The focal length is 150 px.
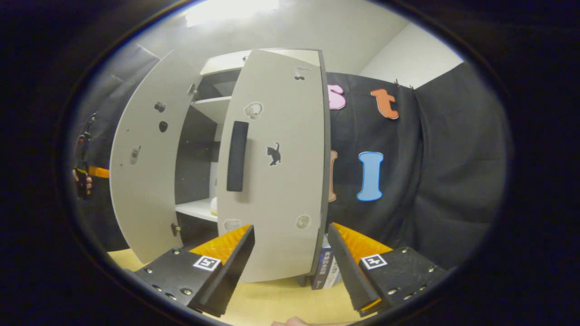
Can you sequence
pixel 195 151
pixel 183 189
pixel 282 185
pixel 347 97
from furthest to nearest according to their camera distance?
1. pixel 347 97
2. pixel 195 151
3. pixel 183 189
4. pixel 282 185

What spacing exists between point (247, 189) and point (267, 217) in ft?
0.29

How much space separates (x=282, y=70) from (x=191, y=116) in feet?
1.37

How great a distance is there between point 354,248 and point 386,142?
850mm

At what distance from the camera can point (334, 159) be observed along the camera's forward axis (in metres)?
0.74

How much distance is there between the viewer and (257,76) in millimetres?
307

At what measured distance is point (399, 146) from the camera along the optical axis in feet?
2.31

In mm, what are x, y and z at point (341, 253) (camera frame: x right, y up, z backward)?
(41, -80, -92)

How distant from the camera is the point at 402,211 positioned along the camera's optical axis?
689 millimetres

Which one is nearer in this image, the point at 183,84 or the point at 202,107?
the point at 183,84

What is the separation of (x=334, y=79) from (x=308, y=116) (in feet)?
2.43

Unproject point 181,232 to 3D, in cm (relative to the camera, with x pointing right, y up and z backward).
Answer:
(-44.4, -30.6, -40.0)

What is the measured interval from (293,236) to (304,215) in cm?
7.0

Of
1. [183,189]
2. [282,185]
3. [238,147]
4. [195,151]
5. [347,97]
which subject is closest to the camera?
[238,147]

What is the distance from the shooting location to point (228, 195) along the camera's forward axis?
0.916 ft

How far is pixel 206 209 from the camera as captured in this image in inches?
17.70

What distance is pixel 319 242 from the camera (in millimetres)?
354

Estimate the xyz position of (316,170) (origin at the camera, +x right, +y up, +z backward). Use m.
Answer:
(0.065, -0.012, -0.359)

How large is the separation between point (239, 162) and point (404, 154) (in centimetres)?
90.1

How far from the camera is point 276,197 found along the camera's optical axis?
0.32 meters

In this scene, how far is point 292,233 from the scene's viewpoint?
0.33 meters

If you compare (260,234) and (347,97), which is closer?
(260,234)

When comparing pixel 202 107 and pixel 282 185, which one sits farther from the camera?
pixel 202 107
